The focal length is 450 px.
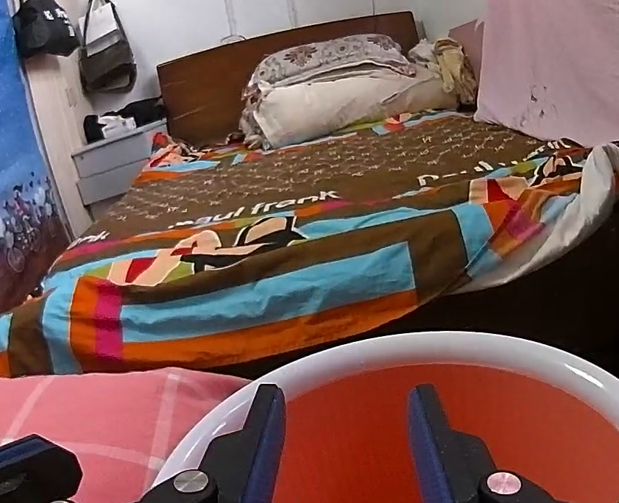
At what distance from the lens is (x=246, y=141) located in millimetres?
1986

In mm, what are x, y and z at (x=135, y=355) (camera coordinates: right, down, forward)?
(-230, 133, 555)

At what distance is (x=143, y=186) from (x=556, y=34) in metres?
1.54

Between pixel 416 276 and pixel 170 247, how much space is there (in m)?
0.51

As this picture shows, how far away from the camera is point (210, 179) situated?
1534 mm

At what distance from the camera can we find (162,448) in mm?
255

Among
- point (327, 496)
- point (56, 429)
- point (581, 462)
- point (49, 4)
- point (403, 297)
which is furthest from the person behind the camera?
point (49, 4)

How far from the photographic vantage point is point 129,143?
2.04 metres

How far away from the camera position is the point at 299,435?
0.936 ft

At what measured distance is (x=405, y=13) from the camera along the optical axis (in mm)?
2232

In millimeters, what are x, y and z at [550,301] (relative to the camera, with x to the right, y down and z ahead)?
(328, 66, 556)

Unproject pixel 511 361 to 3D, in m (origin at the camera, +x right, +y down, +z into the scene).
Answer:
(0.129, 0.069, 0.263)

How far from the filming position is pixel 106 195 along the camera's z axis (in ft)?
6.76

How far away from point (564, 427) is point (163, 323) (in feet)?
1.61

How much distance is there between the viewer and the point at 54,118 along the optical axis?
1.87 meters

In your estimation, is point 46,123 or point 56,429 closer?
point 56,429

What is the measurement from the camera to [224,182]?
1.43m

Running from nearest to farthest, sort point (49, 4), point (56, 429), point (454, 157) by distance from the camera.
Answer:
1. point (56, 429)
2. point (454, 157)
3. point (49, 4)

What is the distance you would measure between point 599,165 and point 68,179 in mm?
2103

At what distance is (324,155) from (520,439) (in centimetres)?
128.8

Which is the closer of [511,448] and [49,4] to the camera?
[511,448]

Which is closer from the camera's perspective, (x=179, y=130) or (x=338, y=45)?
(x=338, y=45)

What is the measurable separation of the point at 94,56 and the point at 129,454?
2546 millimetres
